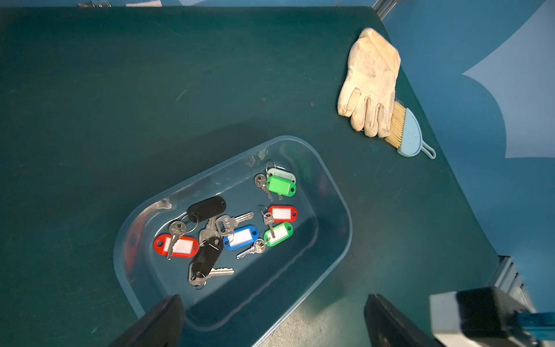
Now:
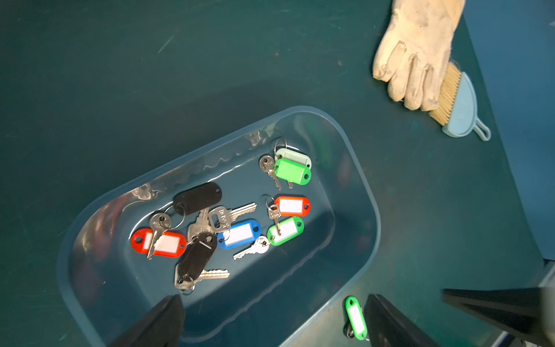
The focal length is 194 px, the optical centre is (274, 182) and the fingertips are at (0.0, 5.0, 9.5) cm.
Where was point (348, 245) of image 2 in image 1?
[328, 244]
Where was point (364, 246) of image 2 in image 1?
[340, 243]
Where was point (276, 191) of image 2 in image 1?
[268, 202]
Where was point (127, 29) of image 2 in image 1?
[153, 85]
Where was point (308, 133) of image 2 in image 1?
[292, 156]
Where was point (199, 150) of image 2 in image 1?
[207, 171]
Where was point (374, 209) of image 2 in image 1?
[347, 213]
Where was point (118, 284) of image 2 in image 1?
[146, 277]
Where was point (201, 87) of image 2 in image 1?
[207, 124]
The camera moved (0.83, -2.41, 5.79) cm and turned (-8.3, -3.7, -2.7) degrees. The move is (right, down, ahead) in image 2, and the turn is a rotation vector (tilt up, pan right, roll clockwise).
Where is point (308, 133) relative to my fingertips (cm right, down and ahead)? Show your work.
Match in image 1: (292, 156)
Lens distortion: small
With the camera's turn undone = (292, 156) rotated by (8.3, 3.7, 2.7) degrees = (307, 127)
Shift in y = 127 − 133 = -6 px, too small to triangulate
Depth ≈ 21.8 cm
Right of the camera ≈ 3.8 cm
Down from the camera ≈ -5.2 cm
Offset = (right, down, depth) − fingertips = (3.8, -5.2, 21.8) − (0.0, 5.0, 9.5) = (3.8, -10.2, 12.3) cm
Is that point where the fingertips would close? no
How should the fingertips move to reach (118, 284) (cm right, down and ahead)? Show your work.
Match in image 1: (146, 277)
Lens distortion: small
With the camera's turn undone = (146, 277) rotated by (8.3, 3.7, 2.7) degrees = (166, 236)
Shift in x = 166 − 118 = 48 px
Pixels from centre = 166 − 274 = -108 px
Depth = (focal length × move right − pixels from centre × move ahead) ÷ shift = (194 × 0.83 − (-108) × 5.79) ÷ 48 = (161.02 − (-625.32)) ÷ 48 = 786.34 ÷ 48 = 16.4 cm
Right of the camera ≈ -13.3 cm
Down from the camera ≈ 8.0 cm
Offset = (right, down, depth) − fingertips = (-13.3, 8.0, 16.4) − (0.0, 5.0, 9.5) = (-13.3, 3.0, 6.9) cm
Is that point where the fingertips would close? no
